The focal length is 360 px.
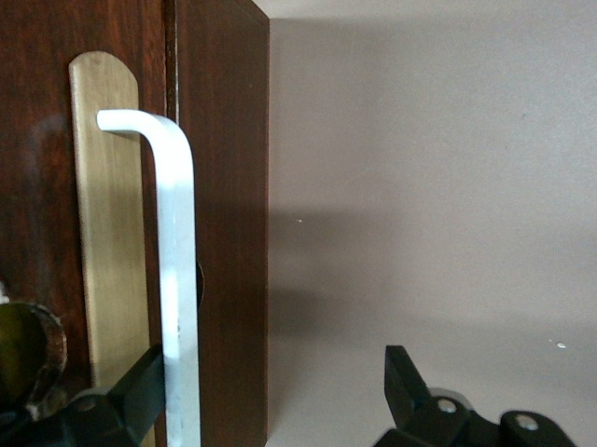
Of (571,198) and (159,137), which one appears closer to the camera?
(159,137)

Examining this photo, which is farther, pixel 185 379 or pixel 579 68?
pixel 579 68

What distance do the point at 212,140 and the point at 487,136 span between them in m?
0.168

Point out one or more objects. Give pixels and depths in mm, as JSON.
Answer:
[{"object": "drawer", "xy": [37, 242], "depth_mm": 115}, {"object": "pale brass-toned plate", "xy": [107, 233], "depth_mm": 135}]

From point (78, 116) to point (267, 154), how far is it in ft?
0.533

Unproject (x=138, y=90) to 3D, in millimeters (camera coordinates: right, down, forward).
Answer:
(-66, -56, 146)

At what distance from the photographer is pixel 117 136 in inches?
5.33

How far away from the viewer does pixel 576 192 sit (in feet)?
0.697

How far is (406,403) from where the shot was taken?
0.390ft

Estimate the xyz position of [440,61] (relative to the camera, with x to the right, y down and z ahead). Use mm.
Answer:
(88, -105, 228)

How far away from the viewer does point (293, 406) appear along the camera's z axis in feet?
0.986

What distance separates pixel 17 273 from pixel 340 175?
0.643 feet

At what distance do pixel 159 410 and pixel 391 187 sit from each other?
0.618 feet

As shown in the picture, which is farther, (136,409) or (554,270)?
(554,270)

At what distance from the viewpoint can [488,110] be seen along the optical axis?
222 mm

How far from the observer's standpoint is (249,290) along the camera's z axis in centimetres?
26.0

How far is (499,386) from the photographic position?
242 millimetres

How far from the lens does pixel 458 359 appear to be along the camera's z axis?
0.818 ft
